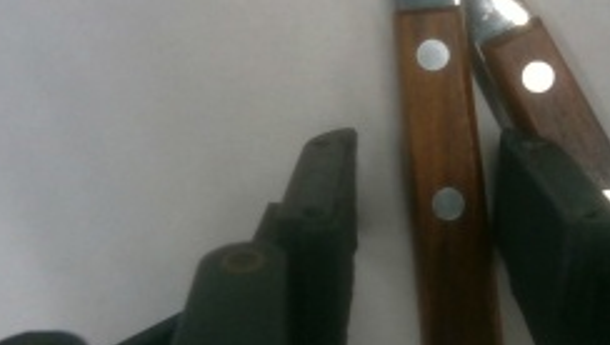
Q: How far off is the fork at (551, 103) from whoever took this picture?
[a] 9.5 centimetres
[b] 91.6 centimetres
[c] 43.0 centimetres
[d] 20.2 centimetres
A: [a] 9.5 centimetres
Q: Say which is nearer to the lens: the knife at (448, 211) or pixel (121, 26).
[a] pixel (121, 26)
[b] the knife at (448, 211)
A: [b] the knife at (448, 211)
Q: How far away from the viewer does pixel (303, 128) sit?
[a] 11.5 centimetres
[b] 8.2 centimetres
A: [a] 11.5 centimetres
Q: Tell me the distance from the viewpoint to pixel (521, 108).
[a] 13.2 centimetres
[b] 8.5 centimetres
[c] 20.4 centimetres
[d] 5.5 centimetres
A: [b] 8.5 centimetres
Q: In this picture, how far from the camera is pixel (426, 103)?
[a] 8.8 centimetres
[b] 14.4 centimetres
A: [a] 8.8 centimetres
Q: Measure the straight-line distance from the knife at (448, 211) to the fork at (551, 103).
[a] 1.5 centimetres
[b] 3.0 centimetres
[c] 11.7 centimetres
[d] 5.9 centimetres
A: [b] 3.0 centimetres
